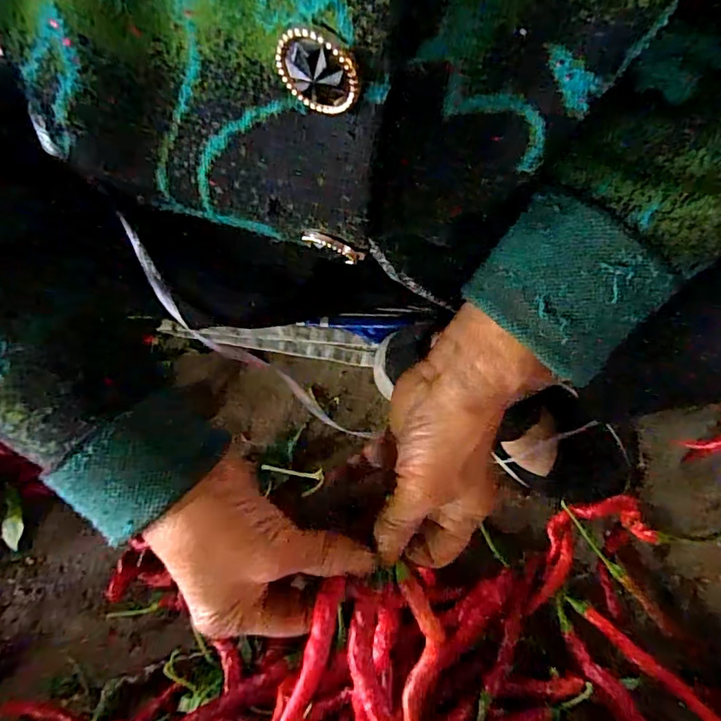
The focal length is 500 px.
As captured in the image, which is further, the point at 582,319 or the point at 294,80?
the point at 582,319

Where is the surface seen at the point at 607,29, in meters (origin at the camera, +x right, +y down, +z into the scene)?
(0.070, -0.093, 0.137)

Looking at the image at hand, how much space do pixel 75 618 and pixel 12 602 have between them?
50 millimetres

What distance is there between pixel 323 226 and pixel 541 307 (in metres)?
0.106

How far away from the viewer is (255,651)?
37.4 cm

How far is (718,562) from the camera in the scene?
0.384m

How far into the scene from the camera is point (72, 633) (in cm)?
41.8

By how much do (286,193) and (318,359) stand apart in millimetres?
286

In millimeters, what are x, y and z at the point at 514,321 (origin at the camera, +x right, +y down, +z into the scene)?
(74, -18, 234)

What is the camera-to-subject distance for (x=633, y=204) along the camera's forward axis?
0.215m

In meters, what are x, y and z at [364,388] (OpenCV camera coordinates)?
(0.006, 0.026, 0.460)

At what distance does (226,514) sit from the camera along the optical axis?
0.229 meters

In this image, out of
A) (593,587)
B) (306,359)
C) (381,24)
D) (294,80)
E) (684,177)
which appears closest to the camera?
(381,24)

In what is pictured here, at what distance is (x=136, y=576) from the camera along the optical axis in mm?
414

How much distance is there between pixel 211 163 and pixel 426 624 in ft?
0.816

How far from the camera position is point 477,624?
37.3 cm

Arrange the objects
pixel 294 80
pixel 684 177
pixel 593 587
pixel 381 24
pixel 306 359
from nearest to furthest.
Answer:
pixel 381 24
pixel 294 80
pixel 684 177
pixel 593 587
pixel 306 359

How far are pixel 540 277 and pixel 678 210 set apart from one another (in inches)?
2.56

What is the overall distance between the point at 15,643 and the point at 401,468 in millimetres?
369

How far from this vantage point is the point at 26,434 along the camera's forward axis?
21.9 cm

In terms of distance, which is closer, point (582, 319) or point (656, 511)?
point (582, 319)

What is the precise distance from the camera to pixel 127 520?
0.222m

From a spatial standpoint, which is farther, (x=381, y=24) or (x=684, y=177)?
(x=684, y=177)
